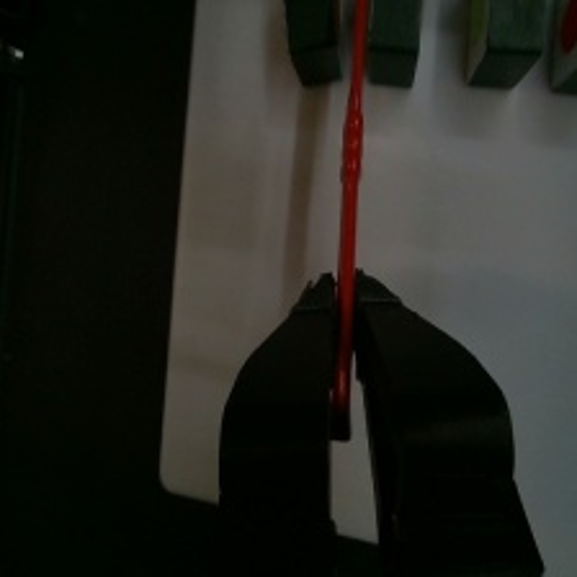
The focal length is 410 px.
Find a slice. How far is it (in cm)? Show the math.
Pixel: (318, 9)
Edge pixels: (287, 10), (333, 5)
Size in the image = √((333 - 287)² + (10 - 5)²) = 46 px
True size ≈ 2.1 cm
Distance = focal length × true size / size in the image = 410 × 2.1 / 46 = 18.7 cm
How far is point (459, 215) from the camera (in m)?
0.205
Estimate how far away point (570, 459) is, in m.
0.195
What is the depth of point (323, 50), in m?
0.182
